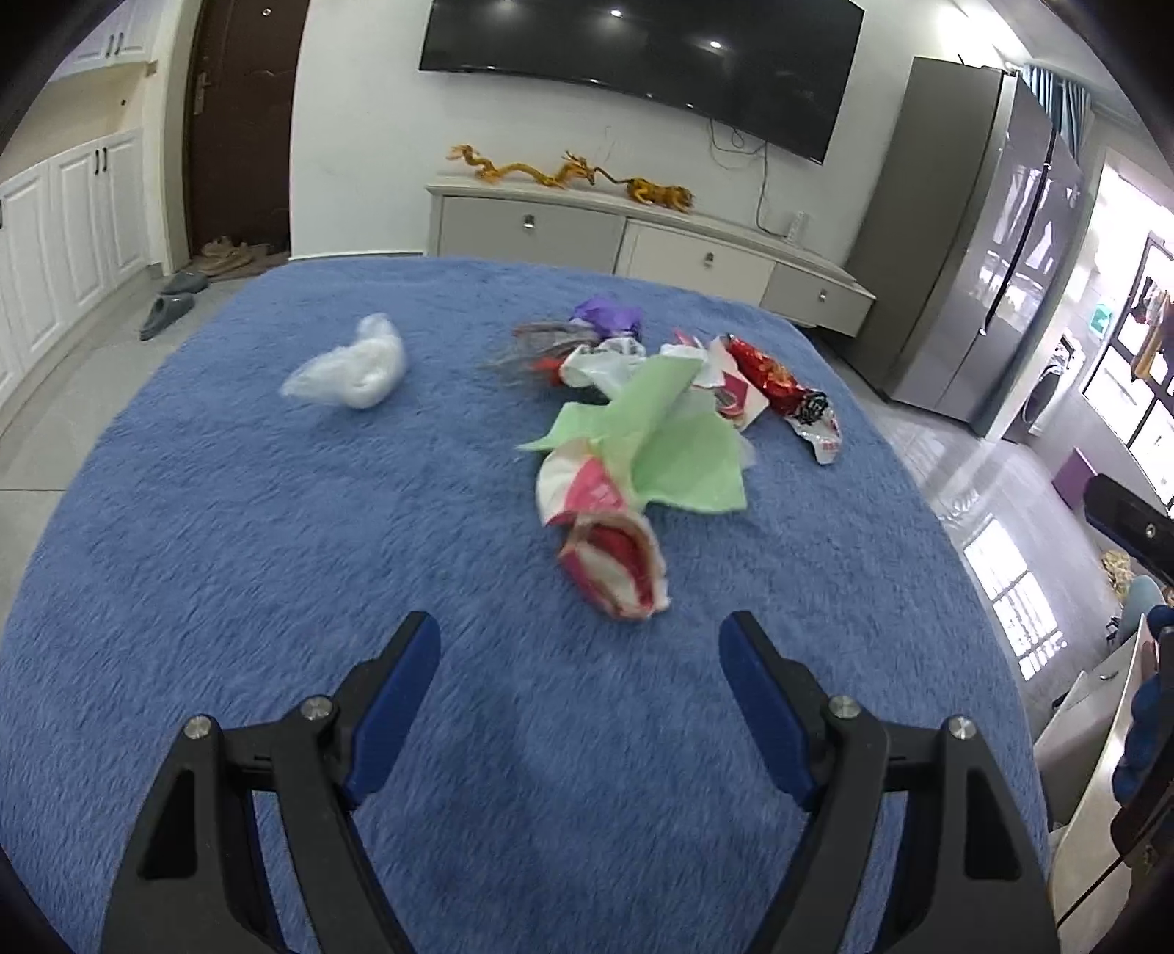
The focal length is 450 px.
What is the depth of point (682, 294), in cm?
41.9
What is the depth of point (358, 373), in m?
0.206
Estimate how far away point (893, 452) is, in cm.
30.6
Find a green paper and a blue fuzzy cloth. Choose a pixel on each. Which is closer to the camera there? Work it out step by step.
Green paper: at (662, 442), depth: about 18.9 cm
Blue fuzzy cloth: at (238, 544), depth: about 15.1 cm
Comparison: 15.1 < 18.9
Closer to the camera: blue fuzzy cloth
